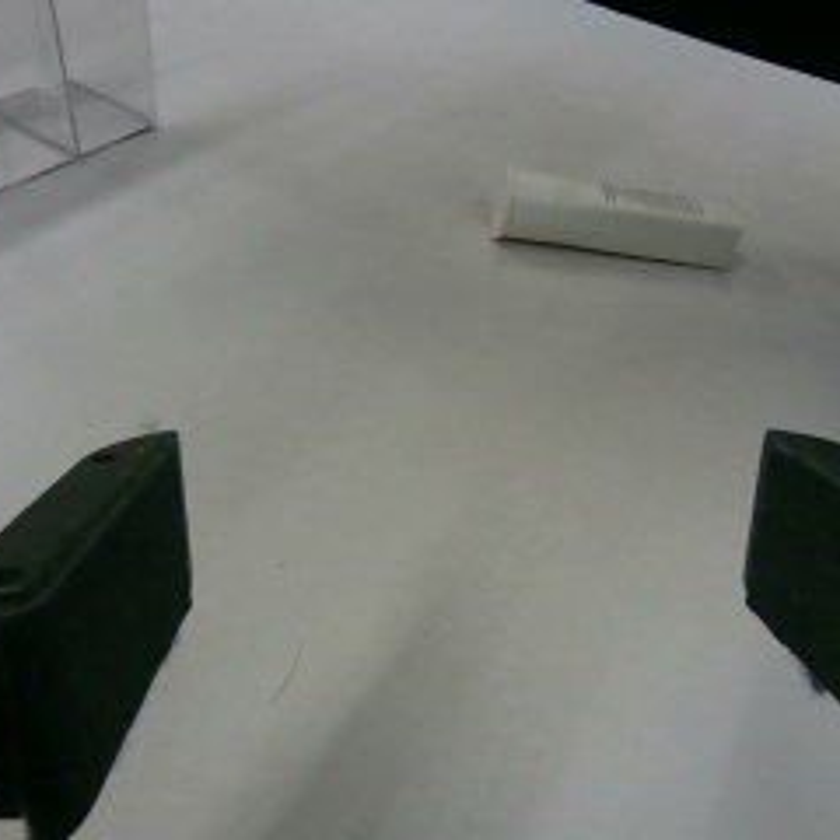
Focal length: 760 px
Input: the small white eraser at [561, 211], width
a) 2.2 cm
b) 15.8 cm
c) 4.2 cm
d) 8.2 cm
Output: a) 2.2 cm
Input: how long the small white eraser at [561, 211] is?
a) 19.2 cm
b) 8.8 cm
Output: b) 8.8 cm
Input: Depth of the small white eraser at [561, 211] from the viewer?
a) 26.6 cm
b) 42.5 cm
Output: a) 26.6 cm
